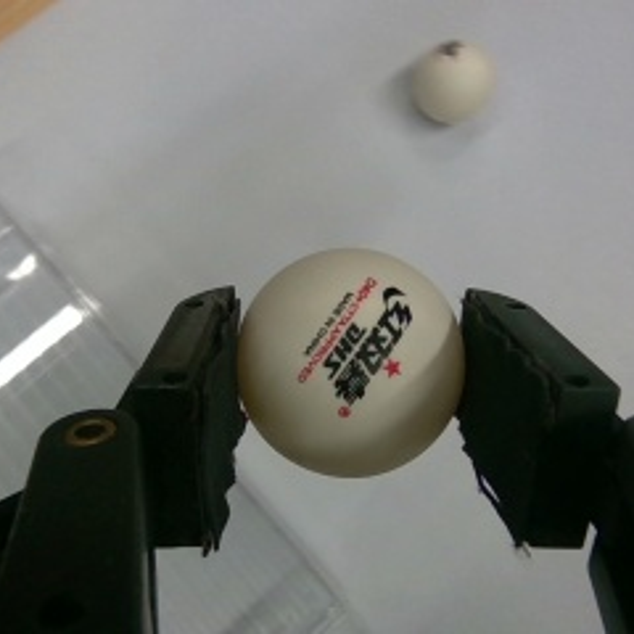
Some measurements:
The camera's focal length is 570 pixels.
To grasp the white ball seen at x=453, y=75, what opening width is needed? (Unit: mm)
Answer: 38 mm
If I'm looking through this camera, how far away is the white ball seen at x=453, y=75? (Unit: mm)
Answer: 276 mm
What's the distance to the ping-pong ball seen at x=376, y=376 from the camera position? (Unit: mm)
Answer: 76 mm
